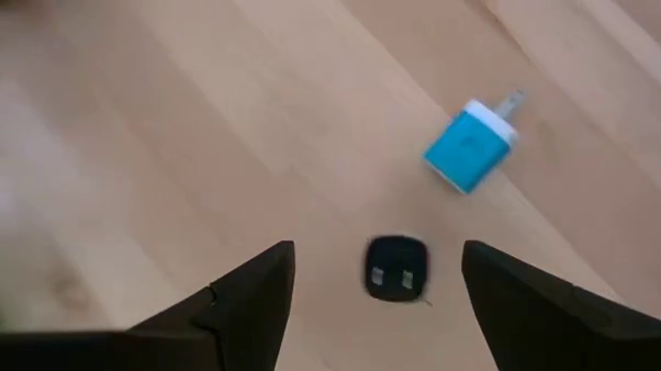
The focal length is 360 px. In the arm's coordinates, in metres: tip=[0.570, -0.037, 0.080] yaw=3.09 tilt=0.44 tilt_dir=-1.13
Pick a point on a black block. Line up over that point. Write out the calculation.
Black block: at (395, 268)
Spot straight below the gripper: (397, 240)
Gap right in the picture ≈ 0.000 m
Gap up in the picture ≈ -0.012 m
Picture right, in the arm's axes = (cos(yaw), sin(yaw)) = (cos(3.09), sin(3.09)) = (-0.999, 0.052)
Picture up, in the arm's axes = (-sin(yaw), cos(yaw)) = (-0.052, -0.999)
Move = gap right * picture right + gap up * picture up = 0.000 * (-0.999, 0.052) + (-0.012) * (-0.052, -0.999) = (0.001, 0.012) m
New position = tip + move = (0.570, -0.037) + (0.001, 0.012) = (0.571, -0.025) m
Distance to move = sqrt(0.001^2 + 0.012^2) = 0.012 m
Lined up before moving (within 0.02 m)? 0.012 < 0.02, so yes
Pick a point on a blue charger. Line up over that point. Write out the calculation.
Blue charger: at (469, 146)
Spot straight below the gripper: (397, 240)
Gap right in the picture ≈ 0.031 m
Gap up in the picture ≈ 0.042 m
Picture right, in the arm's axes = (cos(yaw), sin(yaw)) = (cos(3.09), sin(3.09)) = (-0.999, 0.052)
Picture up, in the arm's axes = (-sin(yaw), cos(yaw)) = (-0.052, -0.999)
Move = gap right * picture right + gap up * picture up = 0.031 * (-0.999, 0.052) + 0.042 * (-0.052, -0.999) = (-0.033, -0.040) m
New position = tip + move = (0.570, -0.037) + (-0.033, -0.040) = (0.537, -0.077) m
Distance to move = sqrt((-0.033)^2 + (-0.040)^2) = 0.052 m
Lined up before moving (within 0.02 m)? 0.052 >= 0.02, so no
